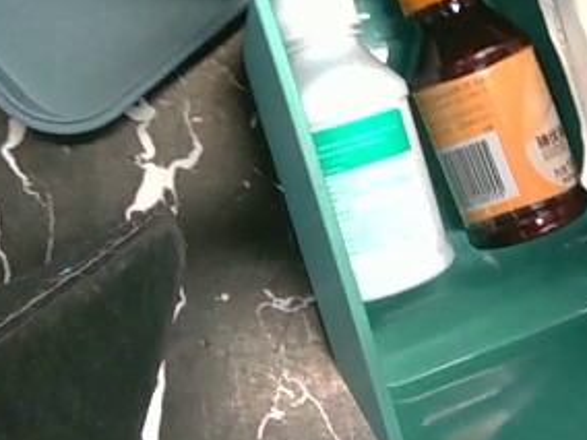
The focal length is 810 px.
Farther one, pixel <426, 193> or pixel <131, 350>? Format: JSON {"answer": "pixel <426, 193>"}
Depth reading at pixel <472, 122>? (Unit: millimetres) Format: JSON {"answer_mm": 251}
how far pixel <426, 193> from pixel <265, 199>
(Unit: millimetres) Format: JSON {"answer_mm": 63}
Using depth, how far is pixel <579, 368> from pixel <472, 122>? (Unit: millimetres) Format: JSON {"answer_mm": 93}
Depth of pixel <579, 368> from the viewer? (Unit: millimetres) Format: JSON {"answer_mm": 269}
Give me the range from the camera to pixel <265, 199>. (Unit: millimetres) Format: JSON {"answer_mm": 289}
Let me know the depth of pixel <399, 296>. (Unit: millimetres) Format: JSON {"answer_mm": 294}
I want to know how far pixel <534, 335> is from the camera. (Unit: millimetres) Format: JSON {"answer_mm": 300}
